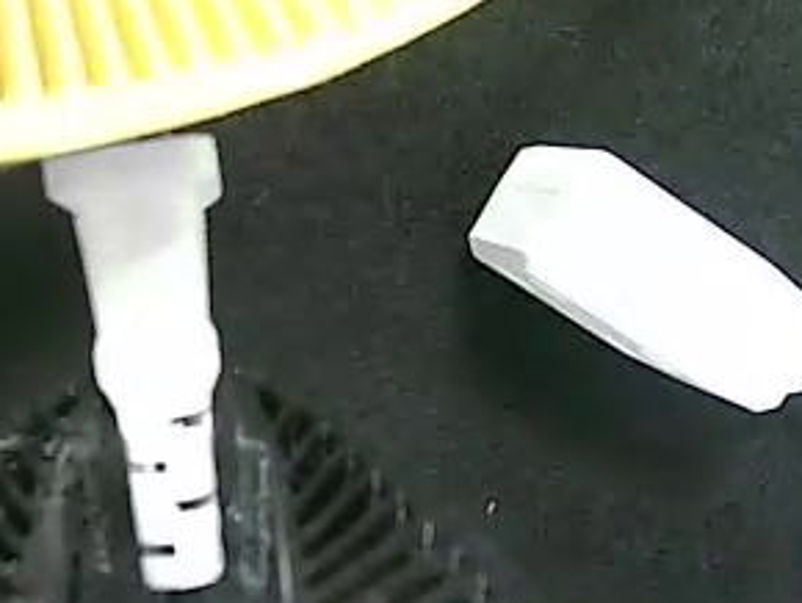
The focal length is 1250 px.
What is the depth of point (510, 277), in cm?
20.9
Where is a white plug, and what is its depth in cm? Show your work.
Pixel: (612, 250)
Edges: (615, 348), (700, 215)
Size in the image = √((700 − 615)² + (348 − 215)²) = 158 px
Physical size ≈ 2.3 cm
Distance = focal length × physical size / size in the image = 1250 × 2.3 / 158 = 18.2 cm
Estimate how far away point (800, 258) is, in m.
0.211
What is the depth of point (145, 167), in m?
0.109
